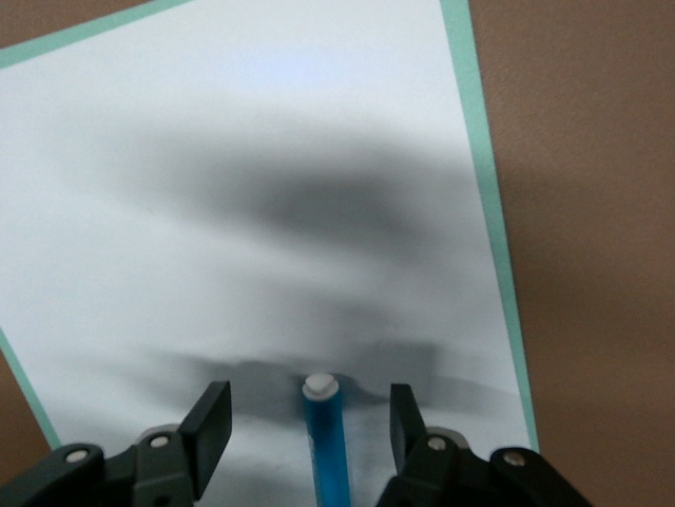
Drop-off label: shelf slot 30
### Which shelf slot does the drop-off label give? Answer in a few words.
Shelf slot 30

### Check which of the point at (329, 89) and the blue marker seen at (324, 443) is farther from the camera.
blue marker seen at (324, 443)

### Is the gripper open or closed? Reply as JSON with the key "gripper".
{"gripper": "open"}

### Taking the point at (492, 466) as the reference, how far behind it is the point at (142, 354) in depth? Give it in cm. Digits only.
7.3

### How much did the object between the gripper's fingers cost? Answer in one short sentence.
The photo can't show what it cost.

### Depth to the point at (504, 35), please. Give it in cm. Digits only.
14.1

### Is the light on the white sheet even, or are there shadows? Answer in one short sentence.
The light is uneven, with soft dark shadows across the sheet.

